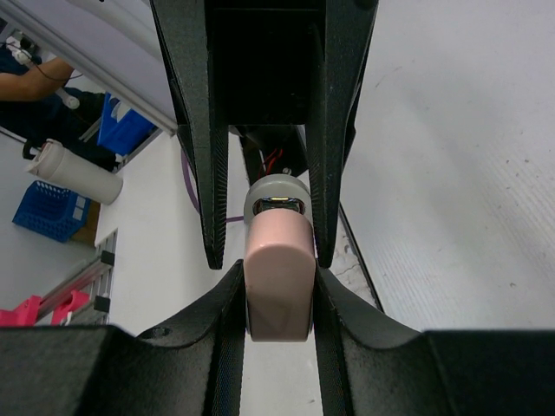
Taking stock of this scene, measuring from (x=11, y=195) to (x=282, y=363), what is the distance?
2.720m

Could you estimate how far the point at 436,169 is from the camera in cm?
37.8

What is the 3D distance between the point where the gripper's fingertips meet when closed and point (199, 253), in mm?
445

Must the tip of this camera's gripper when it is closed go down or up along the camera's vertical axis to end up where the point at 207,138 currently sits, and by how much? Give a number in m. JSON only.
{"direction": "up", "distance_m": 0.040}

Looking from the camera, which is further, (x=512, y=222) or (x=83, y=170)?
(x=83, y=170)

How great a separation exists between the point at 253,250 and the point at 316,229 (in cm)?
2.3

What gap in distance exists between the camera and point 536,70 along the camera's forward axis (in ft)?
1.163

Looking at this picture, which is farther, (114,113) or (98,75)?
(114,113)

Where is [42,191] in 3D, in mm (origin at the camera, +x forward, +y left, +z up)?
(2322, 1669, 147)

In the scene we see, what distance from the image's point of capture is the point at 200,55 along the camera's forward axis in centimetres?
10.1

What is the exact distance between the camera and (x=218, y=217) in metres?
0.107

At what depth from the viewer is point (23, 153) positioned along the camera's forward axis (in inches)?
64.67

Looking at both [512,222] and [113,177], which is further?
[113,177]

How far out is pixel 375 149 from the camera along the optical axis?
0.440 meters

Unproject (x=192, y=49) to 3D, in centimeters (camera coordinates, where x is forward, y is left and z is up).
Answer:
(10.1, 2.8, 4.9)

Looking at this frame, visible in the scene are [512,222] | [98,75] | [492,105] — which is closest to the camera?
[512,222]

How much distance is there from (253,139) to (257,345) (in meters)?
0.531

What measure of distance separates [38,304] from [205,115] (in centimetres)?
97.7

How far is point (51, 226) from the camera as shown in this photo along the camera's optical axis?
2.280m

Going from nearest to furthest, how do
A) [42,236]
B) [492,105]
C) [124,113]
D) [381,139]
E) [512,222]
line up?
1. [512,222]
2. [492,105]
3. [381,139]
4. [124,113]
5. [42,236]

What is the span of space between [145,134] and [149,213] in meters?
0.439

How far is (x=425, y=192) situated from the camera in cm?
37.5

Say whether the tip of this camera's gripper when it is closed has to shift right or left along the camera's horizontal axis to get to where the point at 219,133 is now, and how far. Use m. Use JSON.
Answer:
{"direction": "left", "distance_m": 0.020}

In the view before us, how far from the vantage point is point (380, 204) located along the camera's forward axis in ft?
1.321

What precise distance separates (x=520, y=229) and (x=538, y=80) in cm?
16.7

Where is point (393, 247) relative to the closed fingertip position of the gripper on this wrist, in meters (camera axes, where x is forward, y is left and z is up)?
(0.221, -0.120, -0.019)

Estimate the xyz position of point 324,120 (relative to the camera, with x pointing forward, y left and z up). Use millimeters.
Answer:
(103, -12, 28)
